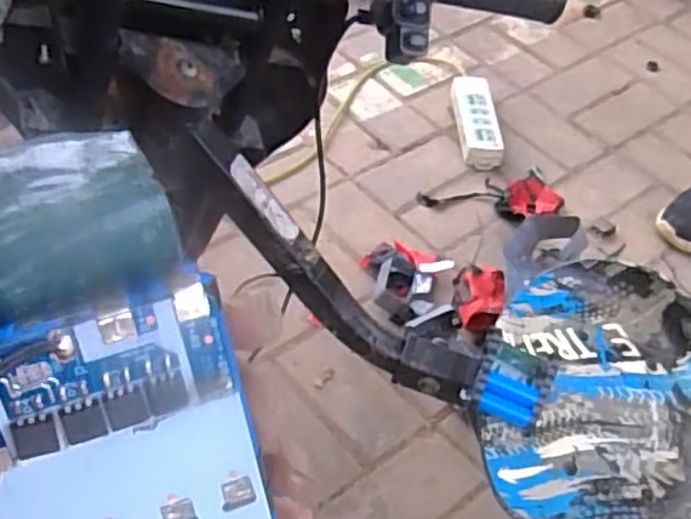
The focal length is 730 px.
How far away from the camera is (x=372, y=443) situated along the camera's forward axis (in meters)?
0.813

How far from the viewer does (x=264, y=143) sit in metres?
0.688

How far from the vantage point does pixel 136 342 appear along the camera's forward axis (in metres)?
0.190

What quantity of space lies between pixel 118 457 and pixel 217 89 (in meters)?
0.400

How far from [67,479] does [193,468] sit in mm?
33

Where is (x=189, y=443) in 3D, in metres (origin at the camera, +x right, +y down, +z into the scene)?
(-0.043, 0.053, 0.199)

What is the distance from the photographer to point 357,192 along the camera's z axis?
3.628ft

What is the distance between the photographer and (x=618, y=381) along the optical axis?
0.687m

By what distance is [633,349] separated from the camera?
2.381ft

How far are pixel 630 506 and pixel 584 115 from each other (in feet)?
2.607

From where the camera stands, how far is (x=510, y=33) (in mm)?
1403

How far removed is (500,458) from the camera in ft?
1.997

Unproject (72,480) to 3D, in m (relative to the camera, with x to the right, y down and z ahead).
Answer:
(-0.072, 0.060, 0.189)

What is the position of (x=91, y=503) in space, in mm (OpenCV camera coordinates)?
(-69, 67, 193)

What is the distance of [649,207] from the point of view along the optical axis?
110.3cm

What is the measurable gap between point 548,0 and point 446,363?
0.314 m
